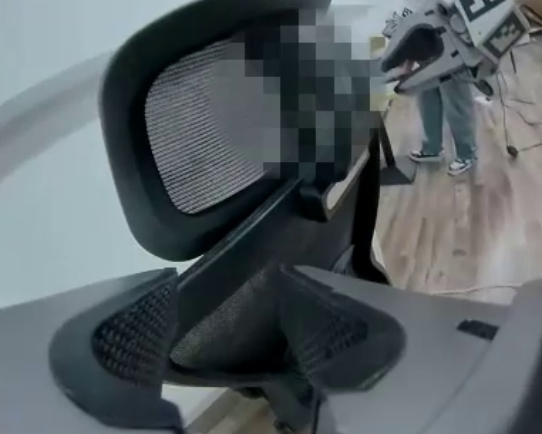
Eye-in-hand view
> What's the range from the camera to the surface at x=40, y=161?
Around 0.470 m.
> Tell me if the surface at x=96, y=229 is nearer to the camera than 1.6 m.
Yes.
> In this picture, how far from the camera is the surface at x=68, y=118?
Around 0.508 m.
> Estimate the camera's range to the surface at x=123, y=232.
Around 0.730 m.
